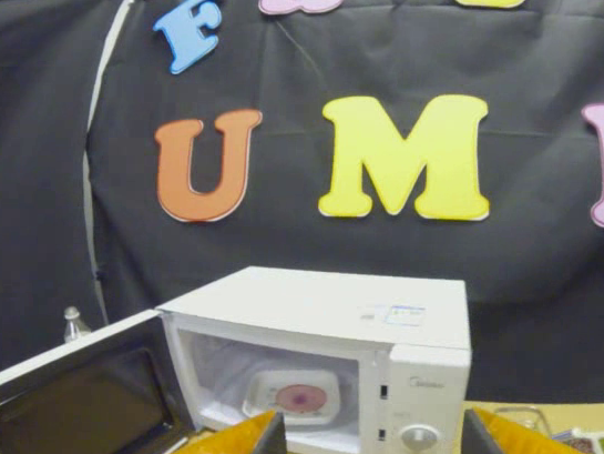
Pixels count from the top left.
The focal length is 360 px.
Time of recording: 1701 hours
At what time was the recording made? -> 1701 hours
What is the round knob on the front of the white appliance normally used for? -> It is turned to adjust a setting such as the cooking time or power.
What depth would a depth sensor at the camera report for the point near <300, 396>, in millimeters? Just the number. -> 530
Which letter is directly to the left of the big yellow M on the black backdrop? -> U
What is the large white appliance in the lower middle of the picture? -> A microwave oven
